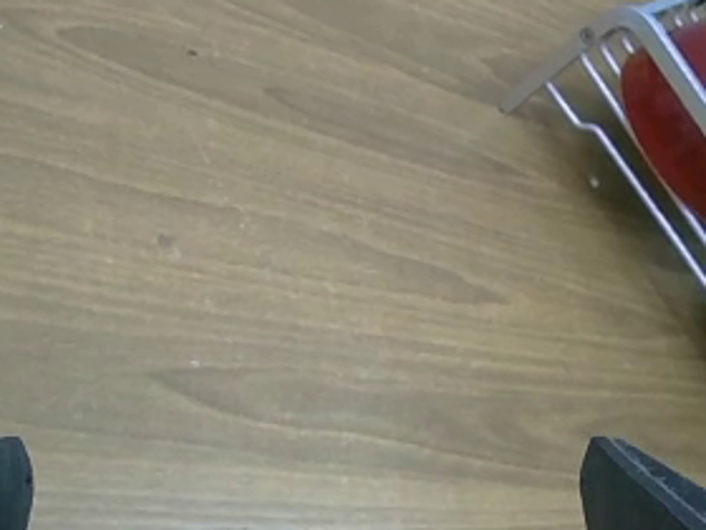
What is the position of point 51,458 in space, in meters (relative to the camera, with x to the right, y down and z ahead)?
(-0.101, 0.065, 0.326)

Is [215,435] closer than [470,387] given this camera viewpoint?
Yes

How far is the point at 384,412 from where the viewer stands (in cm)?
41.2

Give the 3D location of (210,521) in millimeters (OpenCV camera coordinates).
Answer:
(-51, 92, 347)

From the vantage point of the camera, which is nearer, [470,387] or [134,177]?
[134,177]

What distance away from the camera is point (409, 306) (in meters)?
0.447

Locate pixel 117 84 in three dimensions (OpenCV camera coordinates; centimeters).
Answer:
(-9.7, -7.4, 41.2)

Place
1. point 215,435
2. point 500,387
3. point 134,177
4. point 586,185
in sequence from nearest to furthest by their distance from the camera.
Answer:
point 215,435, point 134,177, point 500,387, point 586,185

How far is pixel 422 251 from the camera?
46.7cm

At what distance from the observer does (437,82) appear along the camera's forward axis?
1.737 feet

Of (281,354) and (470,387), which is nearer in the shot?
(281,354)

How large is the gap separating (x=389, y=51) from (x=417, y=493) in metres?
0.234

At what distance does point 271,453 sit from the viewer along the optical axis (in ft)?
1.225

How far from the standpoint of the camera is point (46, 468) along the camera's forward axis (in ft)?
1.062

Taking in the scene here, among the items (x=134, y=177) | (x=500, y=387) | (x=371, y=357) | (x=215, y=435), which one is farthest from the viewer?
(x=500, y=387)

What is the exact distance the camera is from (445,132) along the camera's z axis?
20.26 inches

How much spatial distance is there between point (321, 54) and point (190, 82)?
0.266ft

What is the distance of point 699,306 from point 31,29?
0.390m

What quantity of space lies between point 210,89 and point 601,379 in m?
0.238

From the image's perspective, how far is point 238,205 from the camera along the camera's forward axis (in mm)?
418

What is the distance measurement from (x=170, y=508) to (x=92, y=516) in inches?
1.11

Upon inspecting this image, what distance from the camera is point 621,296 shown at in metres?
0.537

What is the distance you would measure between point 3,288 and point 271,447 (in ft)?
0.374
